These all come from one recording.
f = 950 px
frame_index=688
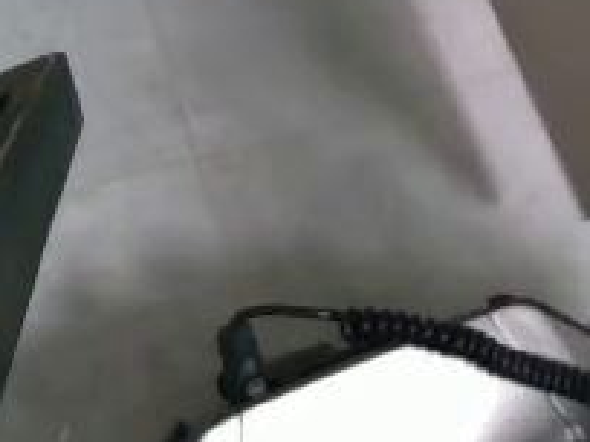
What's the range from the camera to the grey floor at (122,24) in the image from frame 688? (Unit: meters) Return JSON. {"value_m": 0.785}
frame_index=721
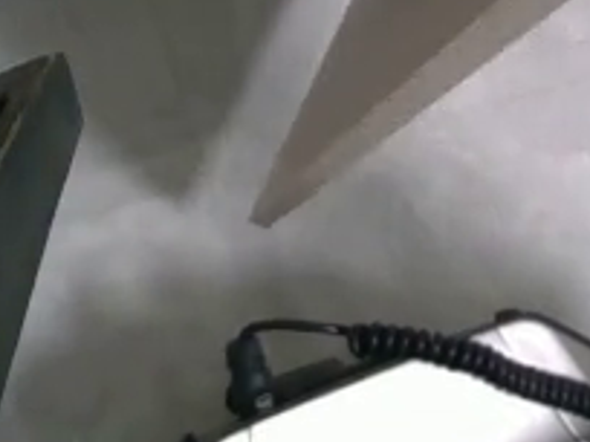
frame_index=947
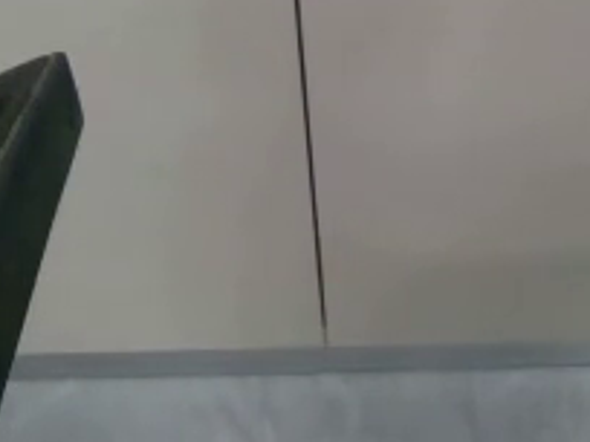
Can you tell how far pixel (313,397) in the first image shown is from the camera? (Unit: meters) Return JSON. {"value_m": 0.565}
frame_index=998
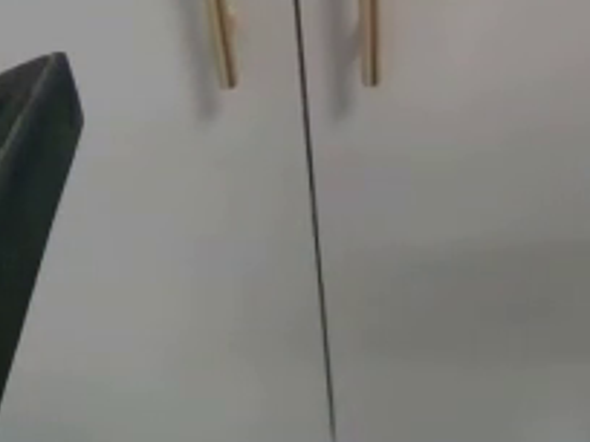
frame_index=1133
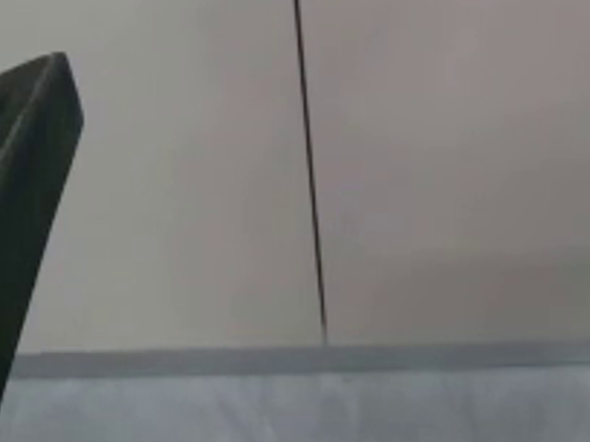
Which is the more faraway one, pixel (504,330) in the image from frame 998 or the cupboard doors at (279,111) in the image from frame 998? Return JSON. {"value": "pixel (504,330) in the image from frame 998"}
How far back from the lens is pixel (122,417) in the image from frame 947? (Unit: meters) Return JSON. {"value_m": 0.791}
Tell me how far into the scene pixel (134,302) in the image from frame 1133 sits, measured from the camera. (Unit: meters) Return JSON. {"value_m": 0.658}
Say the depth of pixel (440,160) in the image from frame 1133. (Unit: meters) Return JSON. {"value_m": 0.559}
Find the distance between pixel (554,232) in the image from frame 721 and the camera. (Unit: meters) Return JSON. {"value_m": 0.923}
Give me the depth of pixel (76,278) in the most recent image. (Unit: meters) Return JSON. {"value_m": 0.642}
